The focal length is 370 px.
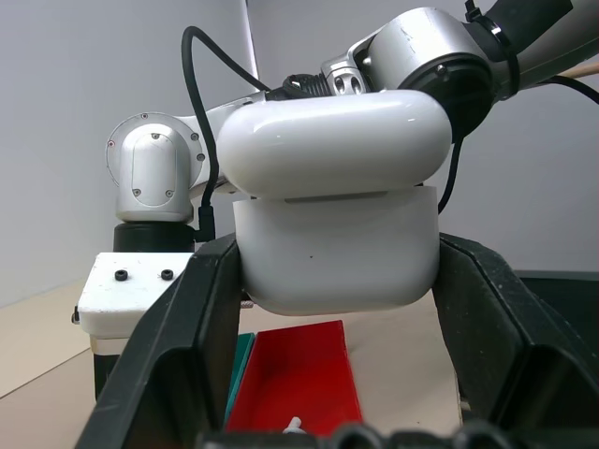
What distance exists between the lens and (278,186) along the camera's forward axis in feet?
0.254

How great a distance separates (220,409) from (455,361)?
0.169 ft

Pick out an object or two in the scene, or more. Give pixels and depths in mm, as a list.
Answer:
- white case (335, 248): 86 mm

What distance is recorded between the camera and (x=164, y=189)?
243mm

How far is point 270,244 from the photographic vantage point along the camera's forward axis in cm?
8.6

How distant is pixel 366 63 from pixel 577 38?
0.440 feet

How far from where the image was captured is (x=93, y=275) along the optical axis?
0.185 metres

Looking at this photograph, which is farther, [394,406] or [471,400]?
[394,406]

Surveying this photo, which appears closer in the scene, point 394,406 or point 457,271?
point 457,271

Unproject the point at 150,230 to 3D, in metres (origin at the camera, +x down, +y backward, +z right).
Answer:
(0.002, -0.238, -0.096)

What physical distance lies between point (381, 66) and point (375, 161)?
0.203 metres

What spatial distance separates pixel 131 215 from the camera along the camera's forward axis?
236 mm

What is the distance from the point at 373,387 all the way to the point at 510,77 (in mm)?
232

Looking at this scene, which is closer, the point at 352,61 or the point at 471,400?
the point at 471,400

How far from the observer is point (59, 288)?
2.380 ft

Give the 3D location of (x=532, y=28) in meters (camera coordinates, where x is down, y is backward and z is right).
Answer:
(-0.127, -0.233, 0.149)

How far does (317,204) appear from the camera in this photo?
8.5cm

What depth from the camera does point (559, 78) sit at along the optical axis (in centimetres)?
29.4
